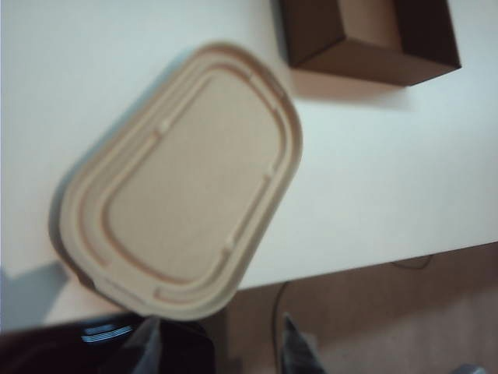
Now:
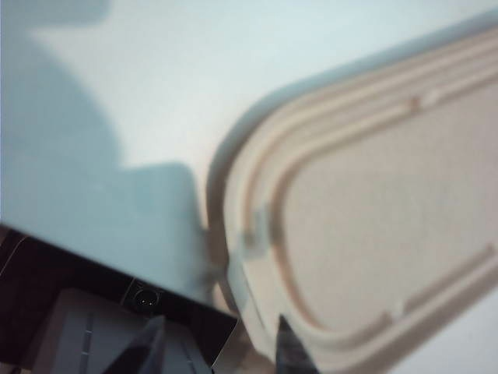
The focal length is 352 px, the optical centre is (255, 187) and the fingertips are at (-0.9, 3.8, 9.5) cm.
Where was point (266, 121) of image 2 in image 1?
[64, 194]
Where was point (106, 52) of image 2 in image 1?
out of view
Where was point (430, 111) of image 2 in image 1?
[169, 132]
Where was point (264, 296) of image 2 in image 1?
[136, 286]
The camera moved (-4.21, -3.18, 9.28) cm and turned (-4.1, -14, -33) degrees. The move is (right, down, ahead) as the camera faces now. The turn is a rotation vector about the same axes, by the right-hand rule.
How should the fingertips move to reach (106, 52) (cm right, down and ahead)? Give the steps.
Same point in image 1: out of view, so can't triangulate
Depth by eye ≈ 11.1 cm
Right of the camera = (x - centre x) × depth / focal length = (106 - 255) × 11.1 / 352 = -4.7 cm
Down from the camera = (y - centre y) × depth / focal length = (52 - 187) × 11.1 / 352 = -4.3 cm
From the fingertips = (right, down, depth) - fingertips = (-4.7, -4.3, 11.1) - (-0.9, 3.8, 9.5) = (-3.8, -8.1, 1.6) cm
Would the fingertips close on that exact spot? no
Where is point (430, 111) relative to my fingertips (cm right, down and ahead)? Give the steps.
Same point in image 1: (169, 132)
Lens distortion: small
Corrected for the turn = (169, 132) rotated by (4.1, 14, 33) degrees = (302, 94)
Parallax in x = 302 - 430 = -128 px
Pixels from centre = 302 - 255 = 47 px
Depth = (focal length × move right - pixels from centre × move ahead) / parallax = (352 × (-4.21) - 47 × 9.28) / (-128) = (-1481.92 - 436.16) / (-128) = -1918.08 / (-128) = 15.0 cm
Right of the camera = (x - centre x) × depth / focal length = (430 - 255) × 15.0 / 352 = 7.5 cm
Down from the camera = (y - centre y) × depth / focal length = (111 - 187) × 15.0 / 352 = -3.2 cm
From the fingertips = (right, down, depth) - fingertips = (7.5, -3.2, 15.0) - (-0.9, 3.8, 9.5) = (8.4, -7.0, 5.5) cm
Would the fingertips close on that exact spot? no
